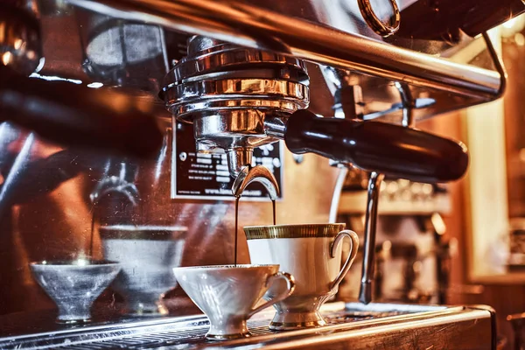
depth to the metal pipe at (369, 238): 854 millimeters
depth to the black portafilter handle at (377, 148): 636 millimeters
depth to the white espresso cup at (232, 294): 663 millimeters
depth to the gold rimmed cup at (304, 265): 723 millimeters
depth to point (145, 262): 784 millimeters
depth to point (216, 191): 842 millimeters
